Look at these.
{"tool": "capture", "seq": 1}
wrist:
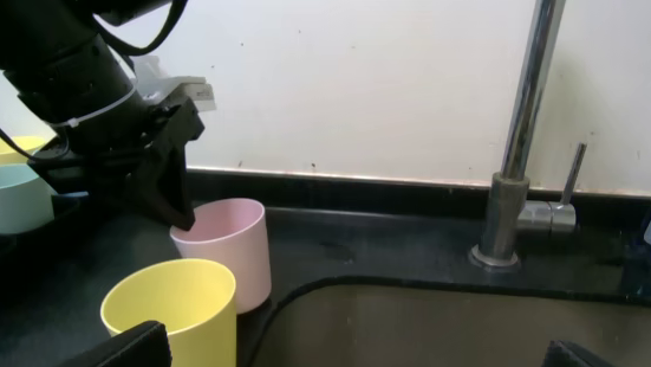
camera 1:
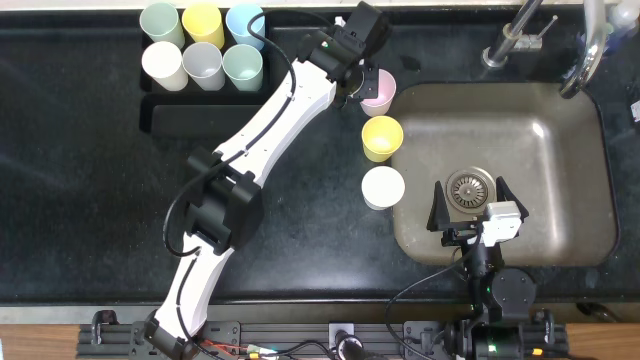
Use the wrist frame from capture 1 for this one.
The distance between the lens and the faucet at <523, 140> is 38.1 centimetres.
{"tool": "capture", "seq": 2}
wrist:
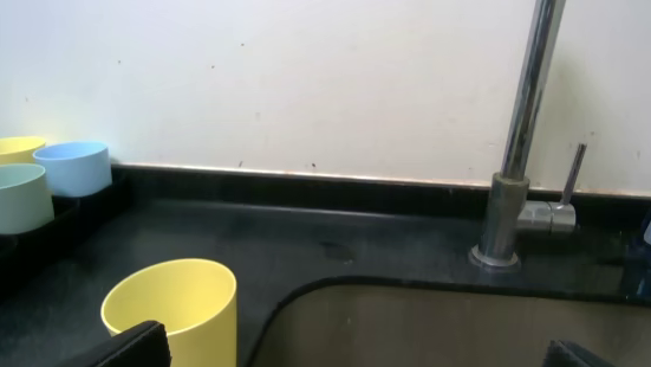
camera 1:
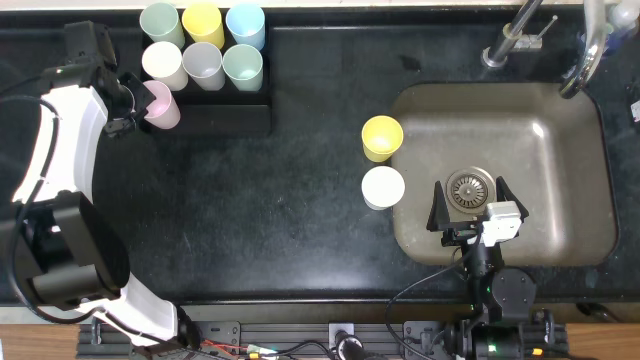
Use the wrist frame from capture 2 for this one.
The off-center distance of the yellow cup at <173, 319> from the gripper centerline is 13.4 centimetres left.
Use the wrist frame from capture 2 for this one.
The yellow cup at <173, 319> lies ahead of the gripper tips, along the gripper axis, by 13.3 centimetres.
